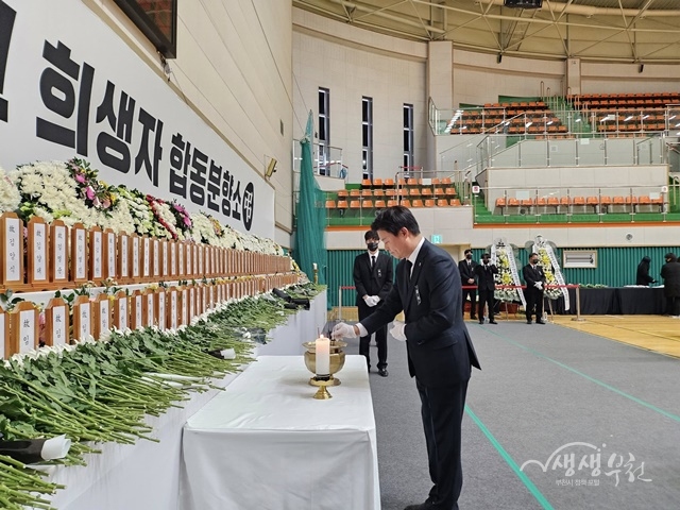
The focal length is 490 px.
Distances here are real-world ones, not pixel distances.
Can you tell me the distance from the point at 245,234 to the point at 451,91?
43.1 feet

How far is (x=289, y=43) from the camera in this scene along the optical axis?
452 inches

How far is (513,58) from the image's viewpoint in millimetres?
18578

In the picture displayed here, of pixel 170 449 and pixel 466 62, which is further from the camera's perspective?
pixel 466 62

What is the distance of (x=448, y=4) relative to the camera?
57.2 ft

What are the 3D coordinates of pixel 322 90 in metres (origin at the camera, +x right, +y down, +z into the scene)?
(-0.56, -5.26, 15.71)

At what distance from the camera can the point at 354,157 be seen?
16.4 meters

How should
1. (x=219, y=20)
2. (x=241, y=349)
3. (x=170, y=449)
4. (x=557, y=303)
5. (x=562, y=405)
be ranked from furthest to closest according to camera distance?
(x=557, y=303) → (x=219, y=20) → (x=562, y=405) → (x=241, y=349) → (x=170, y=449)

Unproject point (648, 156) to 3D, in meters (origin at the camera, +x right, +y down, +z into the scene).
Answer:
(8.33, -2.65, 13.23)

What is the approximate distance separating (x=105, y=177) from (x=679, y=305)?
10962 mm

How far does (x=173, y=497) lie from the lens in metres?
1.36

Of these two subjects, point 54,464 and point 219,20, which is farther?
point 219,20

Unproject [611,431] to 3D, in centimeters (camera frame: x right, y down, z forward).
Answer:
(172, 112, 311)

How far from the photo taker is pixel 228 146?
213 inches

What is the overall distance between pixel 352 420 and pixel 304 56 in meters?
15.2

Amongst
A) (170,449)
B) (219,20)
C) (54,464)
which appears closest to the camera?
(54,464)

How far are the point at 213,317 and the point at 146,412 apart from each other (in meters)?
1.59

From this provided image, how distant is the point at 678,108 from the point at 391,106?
328 inches

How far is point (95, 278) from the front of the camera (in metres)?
1.62

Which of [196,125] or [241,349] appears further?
[196,125]

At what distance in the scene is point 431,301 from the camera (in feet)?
6.39

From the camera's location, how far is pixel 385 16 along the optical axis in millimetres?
16234

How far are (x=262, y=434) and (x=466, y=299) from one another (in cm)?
962
